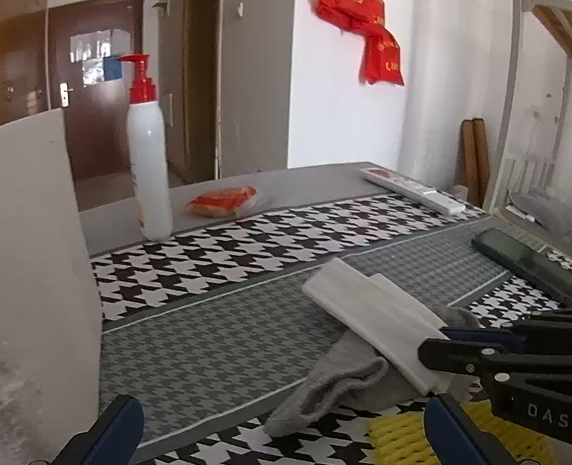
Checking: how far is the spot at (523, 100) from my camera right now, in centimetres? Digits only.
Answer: 173.4
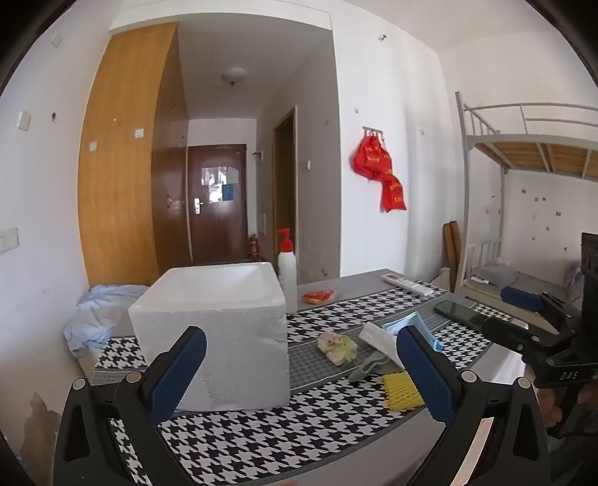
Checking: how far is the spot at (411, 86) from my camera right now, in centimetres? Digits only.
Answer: 157.0
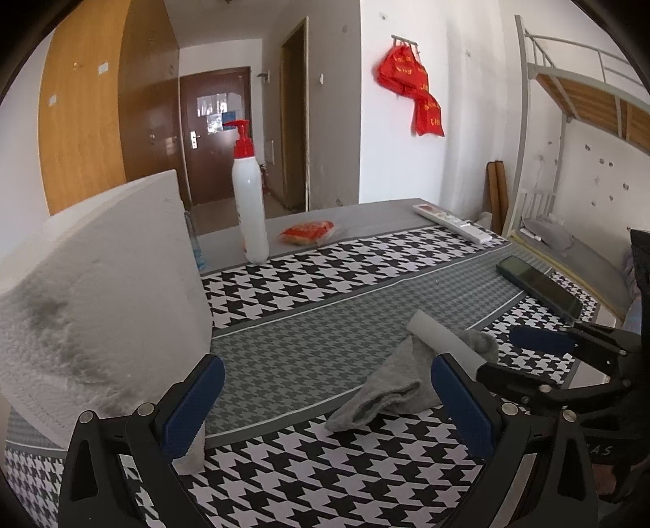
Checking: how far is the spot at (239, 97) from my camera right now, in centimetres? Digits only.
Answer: 264.5
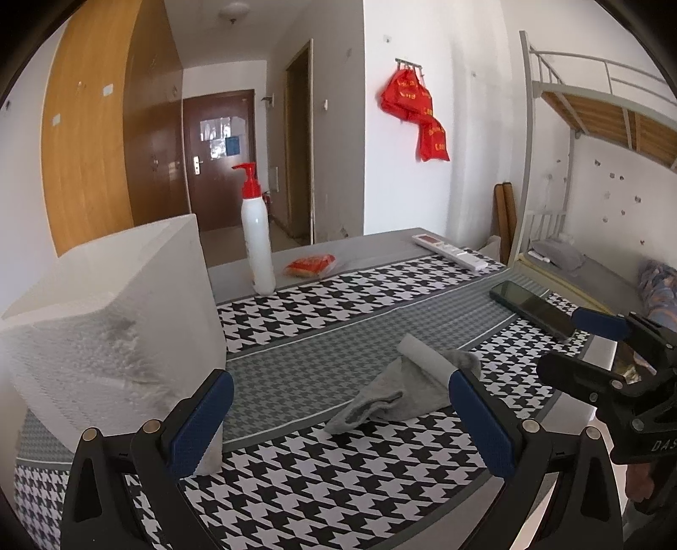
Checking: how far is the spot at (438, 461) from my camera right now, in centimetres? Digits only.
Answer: 16.6
